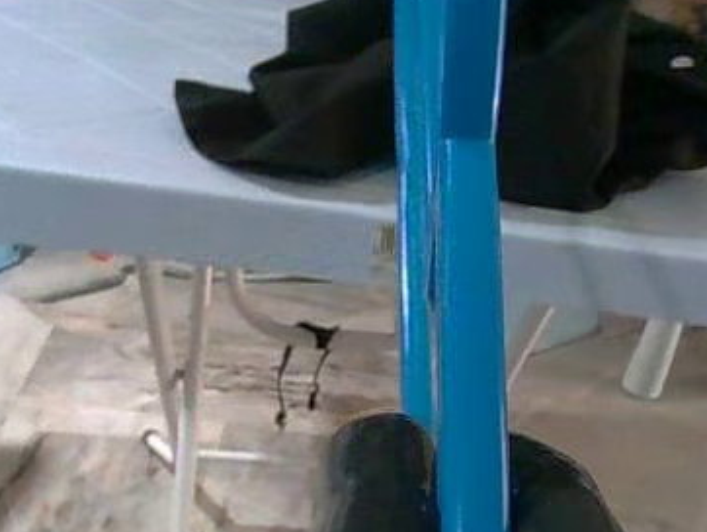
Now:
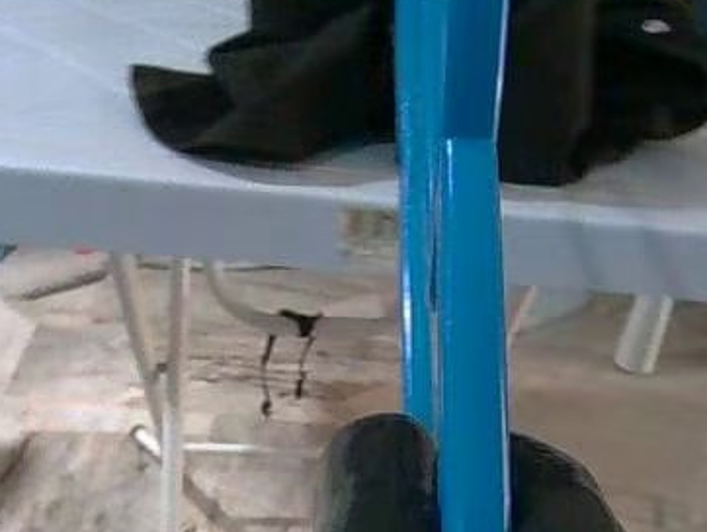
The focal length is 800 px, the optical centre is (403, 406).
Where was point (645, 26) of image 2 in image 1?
[673, 62]
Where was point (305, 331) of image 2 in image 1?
[322, 343]
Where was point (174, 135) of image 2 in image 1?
[215, 149]
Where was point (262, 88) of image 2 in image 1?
[302, 107]
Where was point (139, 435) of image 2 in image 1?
[151, 440]
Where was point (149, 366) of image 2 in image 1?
[168, 373]
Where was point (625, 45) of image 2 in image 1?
[653, 79]
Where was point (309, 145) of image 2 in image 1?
[344, 163]
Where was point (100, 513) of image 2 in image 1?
[109, 516]
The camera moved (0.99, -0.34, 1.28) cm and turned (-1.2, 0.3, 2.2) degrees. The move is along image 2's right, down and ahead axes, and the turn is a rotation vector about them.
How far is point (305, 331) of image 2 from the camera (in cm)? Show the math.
In image 1: (322, 343)
Lens distortion: small
With the camera's turn undone = (322, 343) rotated by (1.2, -0.3, -2.2) degrees = (315, 329)
Disparity in x = 315 - 305 = 10 px
Pixels from centre = 315 - 403 = -88 px
Depth = (focal length · move right - pixels from centre · move ahead) / disparity = (800 · 0.99 - (-88) · 1.28) / 10 = (792 - (-112.64)) / 10 = 904.64 / 10 = 90.5 cm
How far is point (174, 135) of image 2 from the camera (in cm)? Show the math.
In image 1: (215, 149)
Lens distortion: small
With the camera's turn undone = (215, 149) rotated by (1.2, -0.3, -2.2) degrees = (199, 138)
Disparity in x = 199 - 174 = 25 px
Pixels from centre = 199 - 403 = -204 px
Depth = (focal length · move right - pixels from centre · move ahead) / disparity = (800 · 0.99 - (-204) · 1.28) / 25 = (792 - (-261.12)) / 25 = 1053.12 / 25 = 42.1 cm
